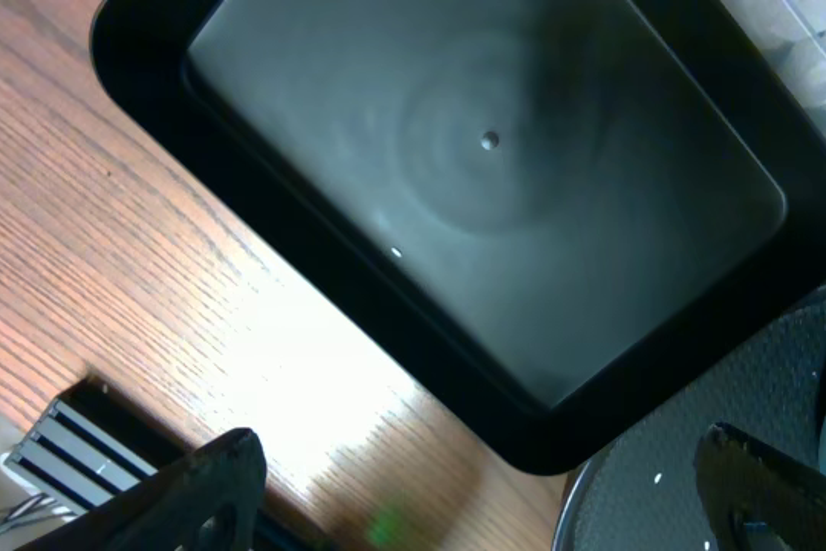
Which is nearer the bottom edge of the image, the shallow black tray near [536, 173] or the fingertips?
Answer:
The fingertips are closer to the bottom edge than the shallow black tray near [536, 173].
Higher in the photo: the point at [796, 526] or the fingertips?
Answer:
In the photo, the fingertips appear higher than the point at [796, 526].
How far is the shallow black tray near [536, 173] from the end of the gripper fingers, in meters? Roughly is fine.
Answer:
Close to 0.16m.
